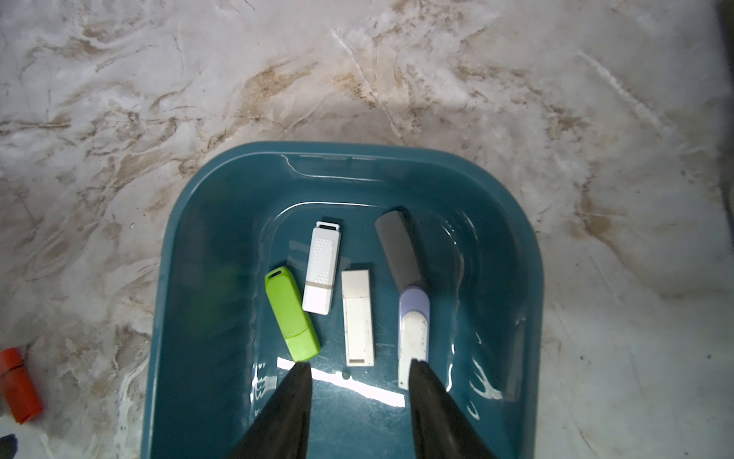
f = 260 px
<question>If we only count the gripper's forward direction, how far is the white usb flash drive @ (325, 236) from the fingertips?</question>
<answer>84 millimetres</answer>
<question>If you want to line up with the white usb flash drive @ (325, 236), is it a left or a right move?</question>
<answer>left</answer>
